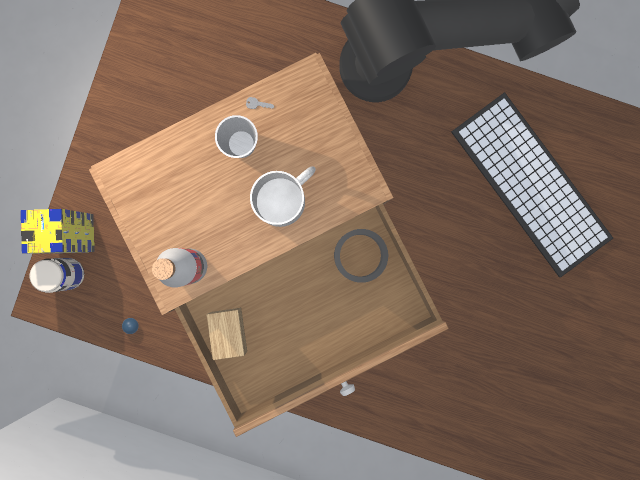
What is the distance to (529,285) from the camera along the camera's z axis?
1.557 m

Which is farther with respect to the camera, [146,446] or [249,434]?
[249,434]

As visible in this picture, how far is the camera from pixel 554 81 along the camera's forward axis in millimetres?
1564

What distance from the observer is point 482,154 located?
60.80 inches

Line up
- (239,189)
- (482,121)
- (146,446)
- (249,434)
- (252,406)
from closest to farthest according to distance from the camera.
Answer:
(239,189) < (252,406) < (482,121) < (146,446) < (249,434)

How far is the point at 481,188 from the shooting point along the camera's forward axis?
1.560m

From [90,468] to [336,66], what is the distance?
100.9 centimetres

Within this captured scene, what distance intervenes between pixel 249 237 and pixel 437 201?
423 millimetres

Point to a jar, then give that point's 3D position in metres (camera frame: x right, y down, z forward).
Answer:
(56, 274), at (-0.475, 0.062, 1.420)

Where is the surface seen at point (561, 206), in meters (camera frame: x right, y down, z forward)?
(0.474, -0.066, 1.546)

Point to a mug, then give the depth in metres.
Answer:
[279,197], 1.335 metres

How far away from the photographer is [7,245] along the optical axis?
2.162 meters

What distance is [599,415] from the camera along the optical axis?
155.3 centimetres

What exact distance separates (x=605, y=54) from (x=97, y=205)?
4.725 feet

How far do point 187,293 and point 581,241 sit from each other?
2.524ft

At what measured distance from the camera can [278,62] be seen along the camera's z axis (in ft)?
5.132

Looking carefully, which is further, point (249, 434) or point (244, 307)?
point (249, 434)

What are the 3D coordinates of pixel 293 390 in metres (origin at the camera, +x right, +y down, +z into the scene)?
(-0.047, 0.266, 1.393)

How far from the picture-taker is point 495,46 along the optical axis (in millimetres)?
2171
